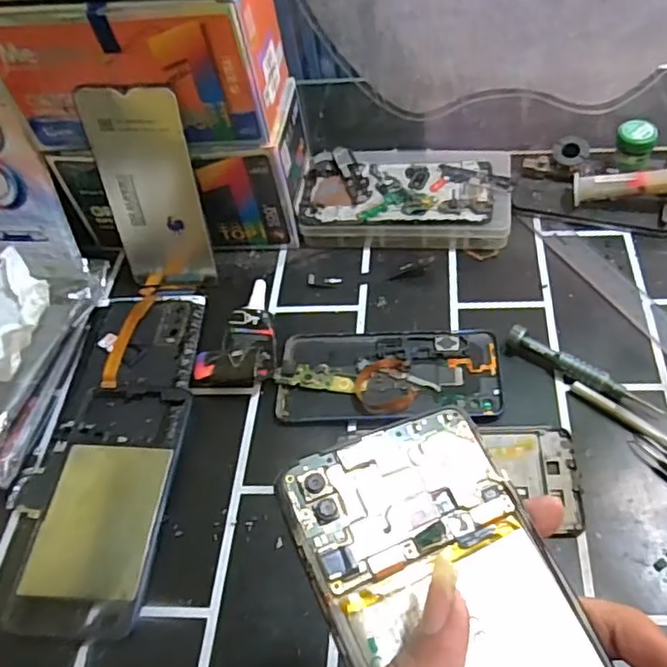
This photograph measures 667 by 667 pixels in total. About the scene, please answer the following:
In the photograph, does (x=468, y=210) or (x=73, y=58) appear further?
(x=468, y=210)

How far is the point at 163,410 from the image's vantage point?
1.420 feet

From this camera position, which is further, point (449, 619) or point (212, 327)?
point (212, 327)

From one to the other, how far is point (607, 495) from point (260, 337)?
257mm

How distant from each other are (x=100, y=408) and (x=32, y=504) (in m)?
0.07

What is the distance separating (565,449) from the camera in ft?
1.22

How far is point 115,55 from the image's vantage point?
42.3cm

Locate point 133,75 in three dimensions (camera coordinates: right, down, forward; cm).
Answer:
(-12.8, -16.6, 43.0)

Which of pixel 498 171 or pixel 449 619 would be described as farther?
pixel 498 171

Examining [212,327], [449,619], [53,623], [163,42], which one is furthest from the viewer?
[212,327]

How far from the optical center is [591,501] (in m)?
0.35

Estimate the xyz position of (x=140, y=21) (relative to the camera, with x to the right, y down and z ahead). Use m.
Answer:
(-0.116, -0.190, 0.407)

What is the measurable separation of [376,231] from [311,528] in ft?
1.15

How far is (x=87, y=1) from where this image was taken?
0.41m

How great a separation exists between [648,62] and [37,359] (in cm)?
51.0

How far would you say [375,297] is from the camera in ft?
1.58

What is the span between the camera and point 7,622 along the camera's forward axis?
355mm

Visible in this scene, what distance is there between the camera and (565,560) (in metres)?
0.33

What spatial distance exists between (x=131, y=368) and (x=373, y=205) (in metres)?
0.22

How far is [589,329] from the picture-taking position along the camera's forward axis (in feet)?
1.40

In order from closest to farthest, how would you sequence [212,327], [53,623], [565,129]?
[53,623] < [212,327] < [565,129]

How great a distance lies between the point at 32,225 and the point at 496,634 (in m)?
0.49

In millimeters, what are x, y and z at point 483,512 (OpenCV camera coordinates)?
(48, 57, 188)
